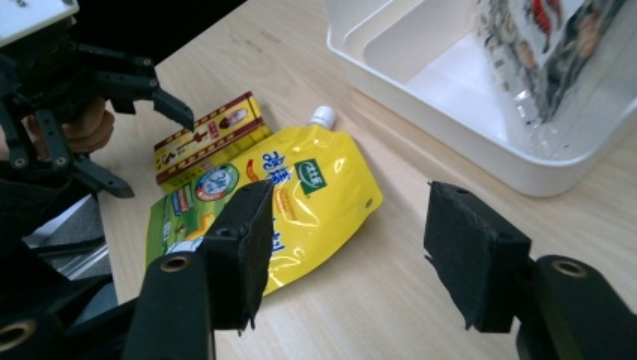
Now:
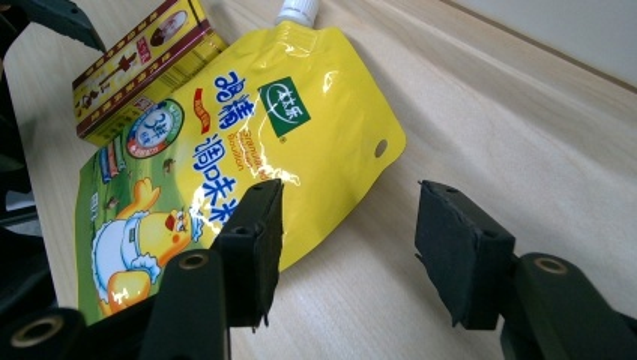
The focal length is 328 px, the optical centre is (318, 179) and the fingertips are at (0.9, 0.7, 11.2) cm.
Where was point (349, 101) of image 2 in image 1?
[352, 177]
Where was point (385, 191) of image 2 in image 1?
[370, 233]
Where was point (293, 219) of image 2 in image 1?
[311, 246]
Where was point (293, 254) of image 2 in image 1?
[306, 268]
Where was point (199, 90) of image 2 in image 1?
[250, 160]
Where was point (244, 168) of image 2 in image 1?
[281, 212]
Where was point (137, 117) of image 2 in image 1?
[202, 174]
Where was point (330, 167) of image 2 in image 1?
[337, 214]
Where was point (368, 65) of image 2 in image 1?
[365, 156]
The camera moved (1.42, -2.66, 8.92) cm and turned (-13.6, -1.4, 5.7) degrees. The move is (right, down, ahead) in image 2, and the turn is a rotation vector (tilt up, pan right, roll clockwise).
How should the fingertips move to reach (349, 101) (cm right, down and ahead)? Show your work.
Same point in image 1: (352, 177)
Lens distortion: small
With the camera's turn undone = (352, 177) rotated by (13.6, 1.4, -5.7) degrees = (357, 94)
Parallax in x = 357 − 349 = 8 px, too small to triangulate
Depth ≈ 14.7 cm
Right of the camera = (x − centre x) × depth ÷ focal length = (349 − 318) × 14.7 ÷ 328 = 1.4 cm
Down from the camera = (y − centre y) × depth ÷ focal length = (101 − 179) × 14.7 ÷ 328 = -3.5 cm
From the fingertips = (right, down, depth) − fingertips = (1.4, -3.5, 14.7) − (0.9, 0.7, 11.2) = (0.5, -4.2, 3.5) cm
Between the fingers? no
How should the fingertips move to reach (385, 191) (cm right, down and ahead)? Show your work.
Same point in image 1: (370, 233)
Lens distortion: small
With the camera's turn undone = (370, 233) rotated by (13.6, 1.4, -5.7) degrees = (379, 149)
Parallax in y = 149 − 191 = -42 px
Pixels from centre = 149 − 179 = -30 px
Depth = (focal length × move down − pixels from centre × move ahead) ÷ parallax = (328 × (-2.66) − (-30) × 8.92) ÷ (-42) = (-872.48 − (-267.6)) ÷ (-42) = -604.88 ÷ (-42) = 14.4 cm
Right of the camera = (x − centre x) × depth ÷ focal length = (385 − 318) × 14.4 ÷ 328 = 2.9 cm
Down from the camera = (y − centre y) × depth ÷ focal length = (191 − 179) × 14.4 ÷ 328 = 0.5 cm
From the fingertips = (right, down, depth) − fingertips = (2.9, 0.5, 14.4) − (0.9, 0.7, 11.2) = (2.0, -0.2, 3.2) cm
Between the fingers? no
